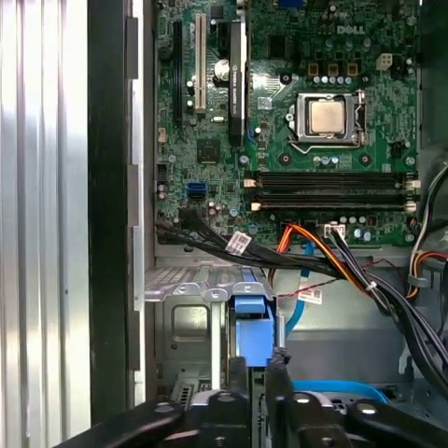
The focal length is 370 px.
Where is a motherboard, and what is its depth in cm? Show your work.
Pixel: (287, 97)
Endpoints: (158, 123), (416, 123)
Span in pixels = 416 − 158 = 258 px
Actual span ≈ 24.2 cm
Distance = focal length × actual span / span in pixels = 370 × 24.2 / 258 = 34.7 cm
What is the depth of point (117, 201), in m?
0.185
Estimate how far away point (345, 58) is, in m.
0.342
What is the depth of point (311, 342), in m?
0.367
